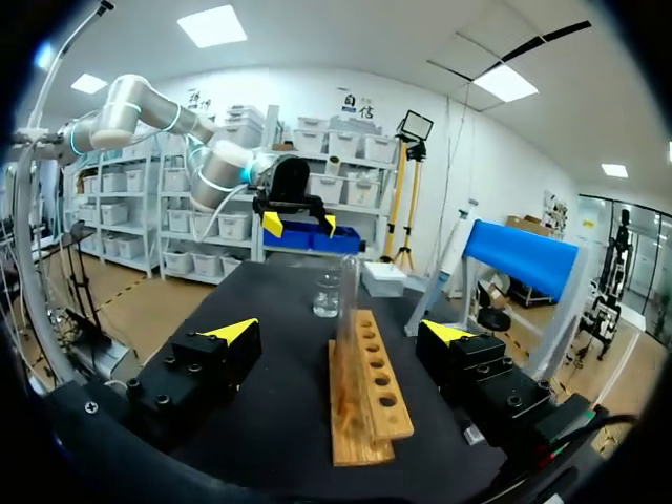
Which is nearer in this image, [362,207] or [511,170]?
[362,207]

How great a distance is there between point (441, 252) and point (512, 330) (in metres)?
1.36

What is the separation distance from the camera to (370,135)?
176.2cm

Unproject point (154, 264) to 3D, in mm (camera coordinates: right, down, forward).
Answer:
(-2197, 226, 1937)

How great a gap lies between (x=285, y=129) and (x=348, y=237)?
55.31 inches

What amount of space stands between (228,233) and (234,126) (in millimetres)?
984

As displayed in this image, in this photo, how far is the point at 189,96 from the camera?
1.88m

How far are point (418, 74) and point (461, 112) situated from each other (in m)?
0.86

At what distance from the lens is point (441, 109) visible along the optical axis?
2246 millimetres

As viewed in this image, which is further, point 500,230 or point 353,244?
point 353,244

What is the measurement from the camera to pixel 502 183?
254.0cm

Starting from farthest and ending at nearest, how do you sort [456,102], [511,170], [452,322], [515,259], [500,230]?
[511,170] → [456,102] → [452,322] → [500,230] → [515,259]

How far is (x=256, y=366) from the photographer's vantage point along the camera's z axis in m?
0.30

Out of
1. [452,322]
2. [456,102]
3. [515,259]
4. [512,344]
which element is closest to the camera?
[515,259]

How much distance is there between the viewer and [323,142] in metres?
1.89

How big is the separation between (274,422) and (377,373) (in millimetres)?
148

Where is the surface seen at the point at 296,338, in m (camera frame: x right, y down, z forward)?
(-0.084, 0.180, 0.395)

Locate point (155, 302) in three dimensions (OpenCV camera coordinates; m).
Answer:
(-1.695, 0.532, 1.458)

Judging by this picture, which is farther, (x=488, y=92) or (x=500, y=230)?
(x=488, y=92)

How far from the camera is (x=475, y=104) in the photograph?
2.14 m

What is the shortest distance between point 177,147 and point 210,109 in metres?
0.77

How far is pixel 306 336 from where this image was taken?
0.41 m

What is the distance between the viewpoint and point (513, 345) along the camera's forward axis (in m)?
1.44
